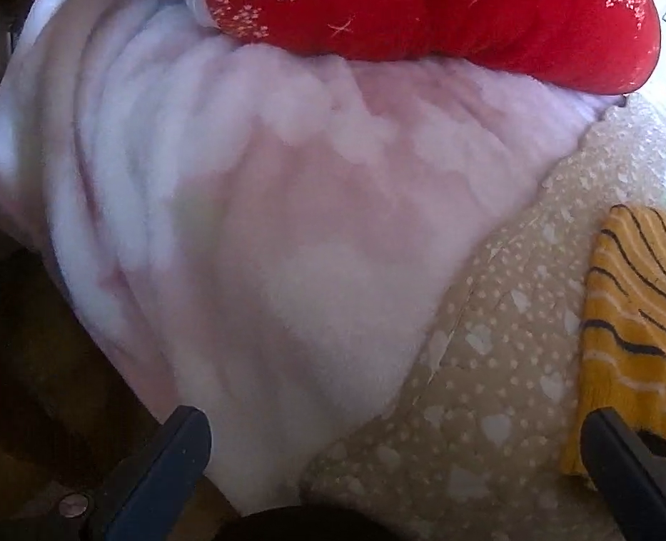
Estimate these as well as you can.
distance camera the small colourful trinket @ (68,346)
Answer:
can't see any small colourful trinket
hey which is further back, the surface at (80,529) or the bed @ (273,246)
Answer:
the bed @ (273,246)
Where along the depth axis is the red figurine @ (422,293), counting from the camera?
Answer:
not in this picture
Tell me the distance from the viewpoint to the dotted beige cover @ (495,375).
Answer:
6.4 in
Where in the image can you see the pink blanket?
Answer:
(230,232)
